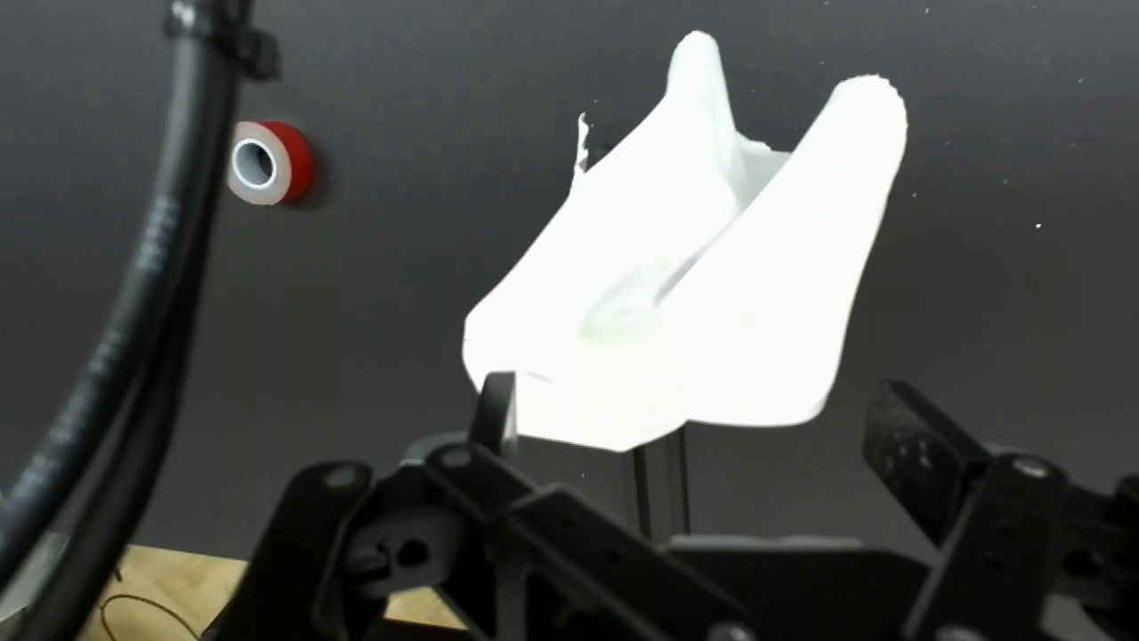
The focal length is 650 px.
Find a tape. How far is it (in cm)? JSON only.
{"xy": [270, 157], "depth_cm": 42.7}
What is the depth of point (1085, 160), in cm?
35.0
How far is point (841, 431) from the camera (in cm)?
43.5
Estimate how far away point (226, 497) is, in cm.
56.6
